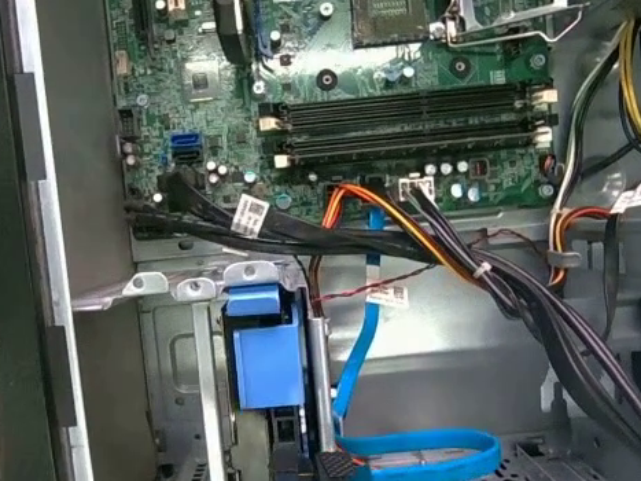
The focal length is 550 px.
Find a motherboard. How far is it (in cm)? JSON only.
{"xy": [293, 62], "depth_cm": 30.7}
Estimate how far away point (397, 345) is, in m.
0.335
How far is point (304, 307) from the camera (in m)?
0.189
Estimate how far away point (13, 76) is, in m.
0.160
